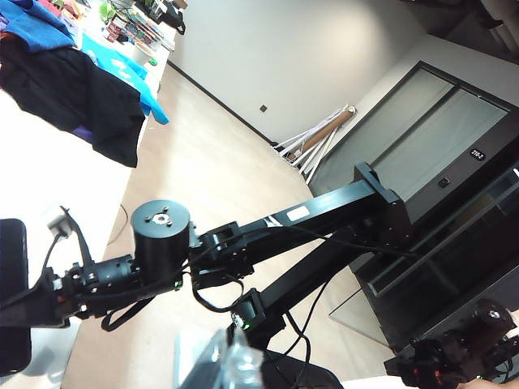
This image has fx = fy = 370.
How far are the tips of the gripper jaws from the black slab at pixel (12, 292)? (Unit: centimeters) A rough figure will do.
~43 cm
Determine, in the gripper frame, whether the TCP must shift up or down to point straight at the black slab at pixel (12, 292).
down
